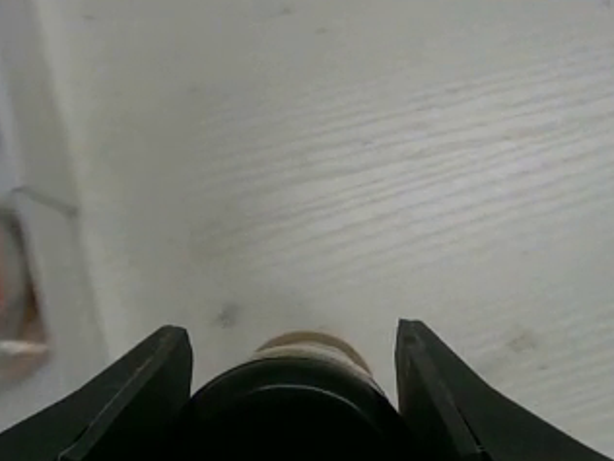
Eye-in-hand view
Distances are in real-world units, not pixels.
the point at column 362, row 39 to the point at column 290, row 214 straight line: 0.067 m
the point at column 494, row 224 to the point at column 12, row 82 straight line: 0.163 m
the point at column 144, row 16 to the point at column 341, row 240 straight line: 0.108 m
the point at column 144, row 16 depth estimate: 0.277 m
